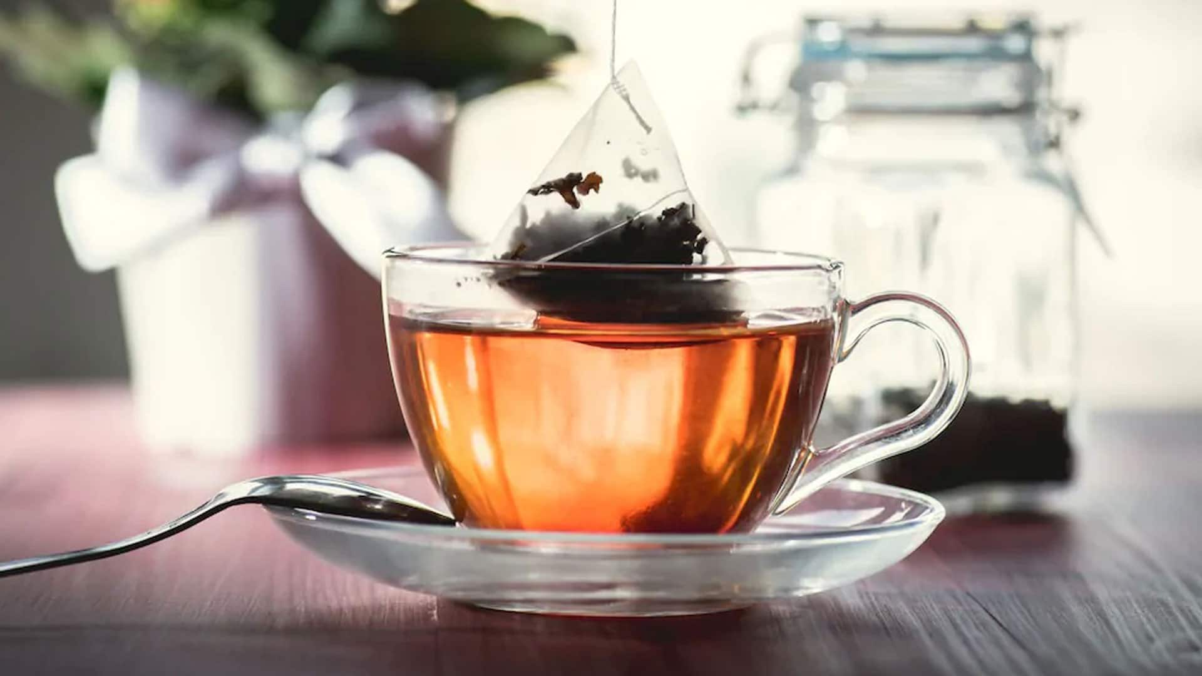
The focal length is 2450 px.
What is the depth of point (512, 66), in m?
0.779
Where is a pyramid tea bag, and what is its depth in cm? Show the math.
Position in the image: (616, 223)
Edges: (598, 97), (636, 322)
Apparent size = √((636 − 598)² + (322 − 97)²) = 228 px
True size ≈ 5.0 cm
Distance = focal length × true size ÷ apparent size = 2450 × 5.0 ÷ 228 = 53.7 cm
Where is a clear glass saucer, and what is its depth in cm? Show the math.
Position in the image: (628, 563)
Edges: (296, 539), (940, 520)
Apparent size = √((940 − 296)² + (539 − 520)²) = 644 px
True size ≈ 13.0 cm
Distance = focal length × true size ÷ apparent size = 2450 × 13.0 ÷ 644 = 49.5 cm
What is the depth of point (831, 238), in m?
0.704
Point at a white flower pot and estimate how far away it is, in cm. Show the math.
Position in the image: (255, 337)
Edges: (123, 306), (387, 368)
Apparent size = √((387 − 123)² + (368 − 306)²) = 271 px
True size ≈ 8.4 cm
Distance = focal length × true size ÷ apparent size = 2450 × 8.4 ÷ 271 = 75.9 cm
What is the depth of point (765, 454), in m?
0.537
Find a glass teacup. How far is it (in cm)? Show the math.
Position in the image: (638, 385)
Edges: (393, 375), (961, 390)
Apparent size = √((961 − 393)² + (390 − 375)²) = 568 px
True size ≈ 12.2 cm
Distance = focal length × true size ÷ apparent size = 2450 × 12.2 ÷ 568 = 52.6 cm
